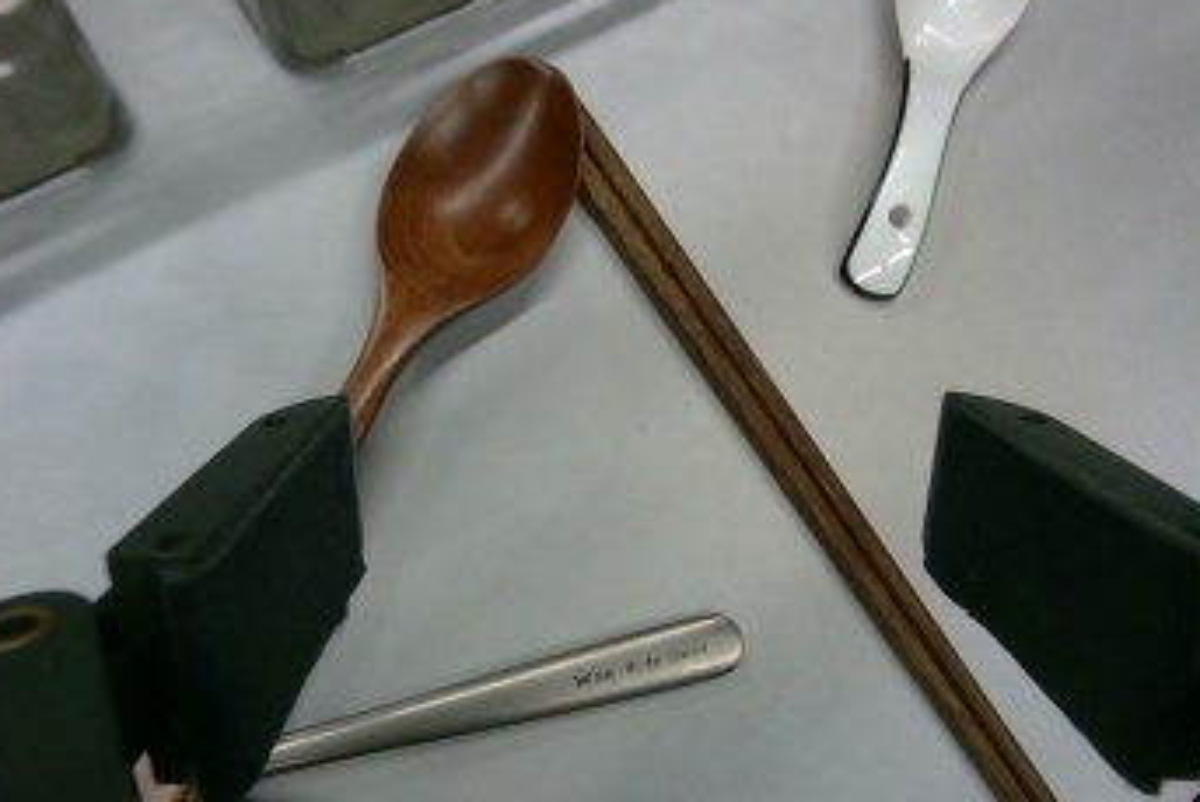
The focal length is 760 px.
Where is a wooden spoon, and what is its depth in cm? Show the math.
Location: (484, 180)
Opposite edges: (378, 210), (504, 286)
Size in the image = √((504 − 378)² + (286 − 210)²) = 147 px
Physical size ≈ 3.3 cm
Depth = focal length × physical size ÷ size in the image = 760 × 3.3 ÷ 147 = 17.1 cm
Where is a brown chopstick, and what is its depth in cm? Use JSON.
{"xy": [641, 239], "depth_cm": 18.4}
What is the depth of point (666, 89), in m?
0.203
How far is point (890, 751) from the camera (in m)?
0.165
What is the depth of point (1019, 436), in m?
0.082
